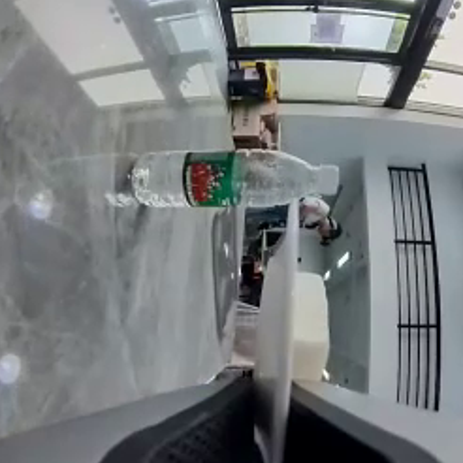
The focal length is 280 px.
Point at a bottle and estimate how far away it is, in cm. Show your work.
Position in the image: (253, 175)
Edge pixels: (234, 151), (234, 204)
Apparent size = 204 - 151 = 53 px
True size ≈ 5.8 cm
Distance = focal length · true size / apparent size = 280 · 5.8 / 53 = 30.6 cm
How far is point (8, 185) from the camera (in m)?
0.156
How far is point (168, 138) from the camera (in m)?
0.410
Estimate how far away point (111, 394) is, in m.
0.278
